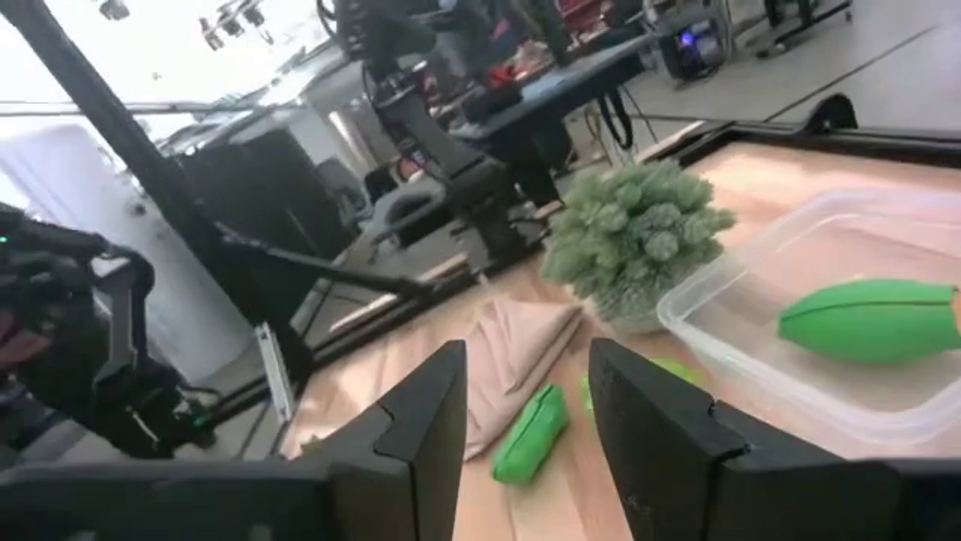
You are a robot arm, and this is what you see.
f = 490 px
Please report the left/right offset of the green pod at pixel [868, 322] from the gripper. Tell me briefly.
Should be 206mm right.

What is the projected distance from the fingertips to the green pod at pixel [868, 322] along the approach direction? Tell me briefly.
About 148mm along the axis.

